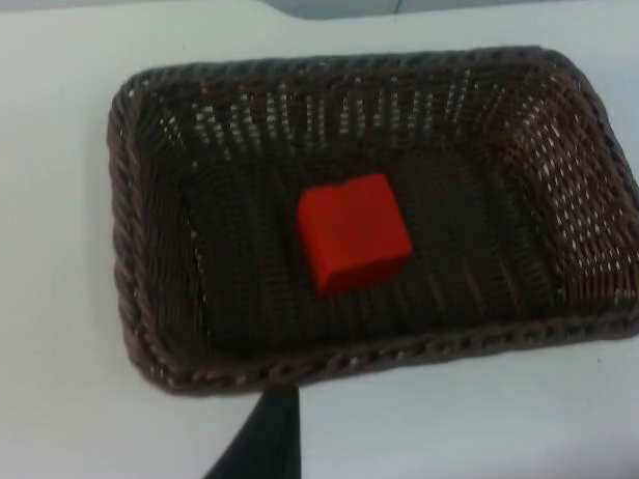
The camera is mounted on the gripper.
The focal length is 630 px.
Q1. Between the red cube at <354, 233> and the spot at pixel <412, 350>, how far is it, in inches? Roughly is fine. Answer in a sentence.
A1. Measured in 3D, the distance from the spot at pixel <412, 350> to the red cube at <354, 233> is 3 inches.

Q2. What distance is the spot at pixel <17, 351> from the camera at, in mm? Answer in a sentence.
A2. The estimated depth of the spot at pixel <17, 351> from the camera is 358 millimeters.

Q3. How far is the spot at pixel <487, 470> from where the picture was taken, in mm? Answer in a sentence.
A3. The camera sees the spot at pixel <487, 470> at a depth of 362 millimeters.

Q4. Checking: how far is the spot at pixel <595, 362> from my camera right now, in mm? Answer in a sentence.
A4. In camera coordinates, the spot at pixel <595, 362> has a depth of 399 millimeters.

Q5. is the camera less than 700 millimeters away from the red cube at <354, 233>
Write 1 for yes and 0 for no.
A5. 1

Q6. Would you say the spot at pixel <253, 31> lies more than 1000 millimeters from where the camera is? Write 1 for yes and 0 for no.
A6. 0

